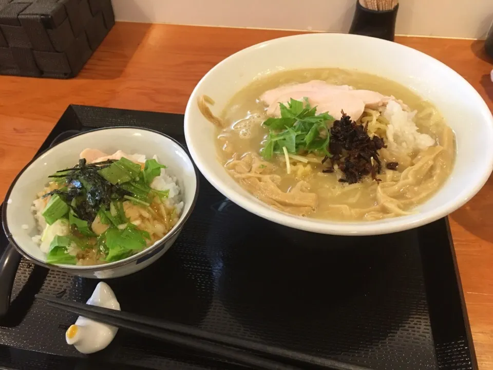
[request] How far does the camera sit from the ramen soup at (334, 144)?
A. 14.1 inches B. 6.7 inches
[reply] A
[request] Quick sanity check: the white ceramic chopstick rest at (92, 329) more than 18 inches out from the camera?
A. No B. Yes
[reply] A
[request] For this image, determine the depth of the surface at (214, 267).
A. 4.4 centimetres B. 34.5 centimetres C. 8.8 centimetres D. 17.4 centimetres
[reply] B
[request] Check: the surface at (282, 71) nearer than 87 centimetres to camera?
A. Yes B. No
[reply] A
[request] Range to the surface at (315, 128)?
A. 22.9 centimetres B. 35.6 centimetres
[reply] B
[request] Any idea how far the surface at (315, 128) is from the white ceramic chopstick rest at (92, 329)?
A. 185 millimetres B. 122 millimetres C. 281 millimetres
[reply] A
